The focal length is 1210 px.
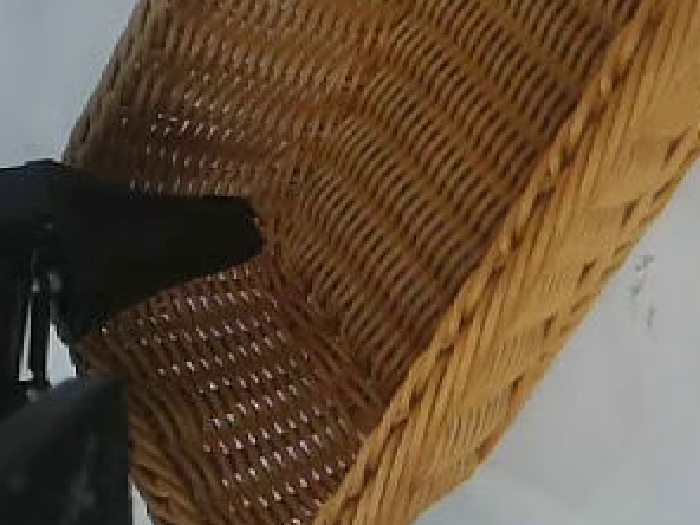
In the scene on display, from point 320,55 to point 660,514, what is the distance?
20.2cm

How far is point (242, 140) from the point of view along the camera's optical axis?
456mm

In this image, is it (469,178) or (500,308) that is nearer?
(500,308)

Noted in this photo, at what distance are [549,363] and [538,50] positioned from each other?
0.101 meters

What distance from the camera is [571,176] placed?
272 millimetres

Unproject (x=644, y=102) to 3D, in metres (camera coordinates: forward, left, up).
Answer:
(0.267, -0.066, 0.036)

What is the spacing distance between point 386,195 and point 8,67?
0.305 metres

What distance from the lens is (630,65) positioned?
263mm

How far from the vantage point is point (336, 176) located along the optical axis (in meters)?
0.459

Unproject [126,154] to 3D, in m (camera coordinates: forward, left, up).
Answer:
(0.437, 0.077, 0.038)

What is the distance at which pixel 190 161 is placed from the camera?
452 mm

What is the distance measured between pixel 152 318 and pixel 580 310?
161mm

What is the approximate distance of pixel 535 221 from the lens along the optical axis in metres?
0.279

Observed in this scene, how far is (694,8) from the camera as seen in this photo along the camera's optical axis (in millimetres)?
254

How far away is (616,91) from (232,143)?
21.5 centimetres

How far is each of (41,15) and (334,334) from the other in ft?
0.941

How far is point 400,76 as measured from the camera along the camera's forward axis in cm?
43.5

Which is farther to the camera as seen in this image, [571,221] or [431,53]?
[431,53]

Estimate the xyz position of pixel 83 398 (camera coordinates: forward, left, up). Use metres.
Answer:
(0.116, 0.024, -0.012)

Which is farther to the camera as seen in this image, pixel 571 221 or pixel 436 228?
pixel 436 228

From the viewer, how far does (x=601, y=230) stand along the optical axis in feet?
1.032
